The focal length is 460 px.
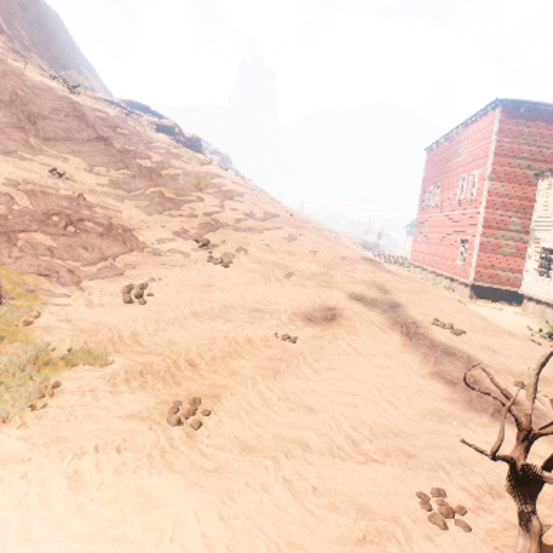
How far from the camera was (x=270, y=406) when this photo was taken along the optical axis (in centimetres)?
638

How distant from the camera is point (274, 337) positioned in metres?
8.73

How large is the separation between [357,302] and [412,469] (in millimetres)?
6008

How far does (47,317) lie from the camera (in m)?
8.06

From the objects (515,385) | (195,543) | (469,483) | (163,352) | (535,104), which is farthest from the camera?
(535,104)

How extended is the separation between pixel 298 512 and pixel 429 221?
112ft

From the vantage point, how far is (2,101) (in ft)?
46.6

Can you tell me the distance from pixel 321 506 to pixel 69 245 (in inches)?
319

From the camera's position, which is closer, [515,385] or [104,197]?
[515,385]

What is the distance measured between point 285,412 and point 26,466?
304cm

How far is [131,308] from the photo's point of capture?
29.6ft

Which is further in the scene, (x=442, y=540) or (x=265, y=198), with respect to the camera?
(x=265, y=198)

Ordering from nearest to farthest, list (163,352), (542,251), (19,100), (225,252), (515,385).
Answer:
(163,352)
(515,385)
(225,252)
(19,100)
(542,251)

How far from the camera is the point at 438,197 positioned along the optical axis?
3388 cm

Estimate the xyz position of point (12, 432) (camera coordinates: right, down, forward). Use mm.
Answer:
(-2705, 1568, 4918)

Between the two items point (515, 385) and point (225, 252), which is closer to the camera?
point (515, 385)

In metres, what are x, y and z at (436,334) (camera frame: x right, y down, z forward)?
(3.61, 1.25, 10.35)

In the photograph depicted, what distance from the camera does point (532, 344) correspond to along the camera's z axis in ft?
38.6

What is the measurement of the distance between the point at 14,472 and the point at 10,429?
86 centimetres

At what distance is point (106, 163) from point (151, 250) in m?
5.39

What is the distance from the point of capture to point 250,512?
13.9 feet

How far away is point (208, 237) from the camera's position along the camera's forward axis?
12.9 meters

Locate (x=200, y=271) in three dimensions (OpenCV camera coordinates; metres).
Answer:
(-1.84, -0.17, 11.10)
